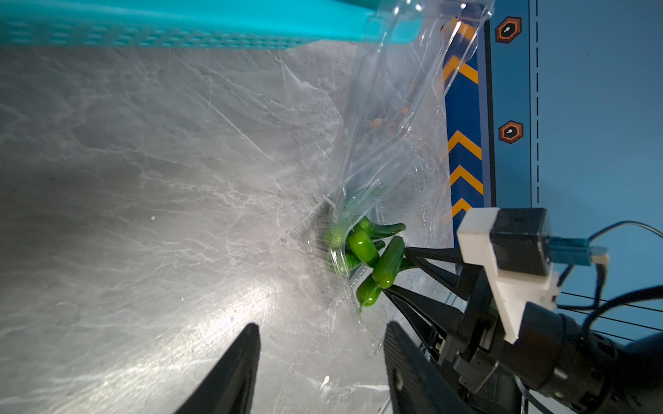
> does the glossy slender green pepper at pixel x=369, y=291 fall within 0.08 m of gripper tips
no
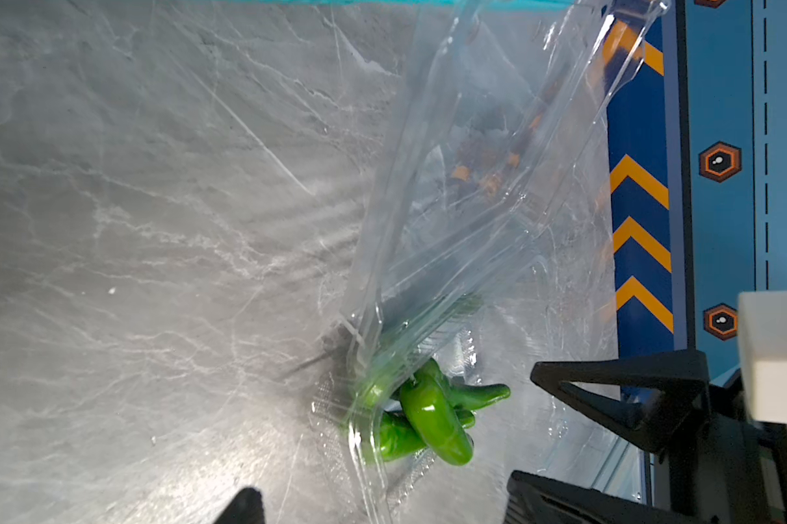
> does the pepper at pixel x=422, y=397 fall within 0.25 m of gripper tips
yes
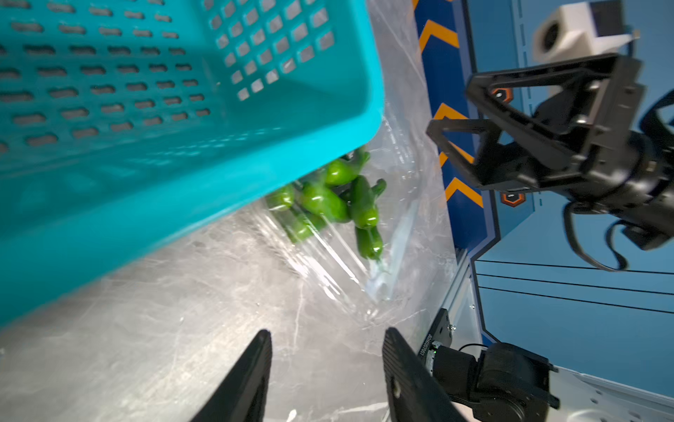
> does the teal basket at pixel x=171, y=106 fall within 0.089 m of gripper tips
no
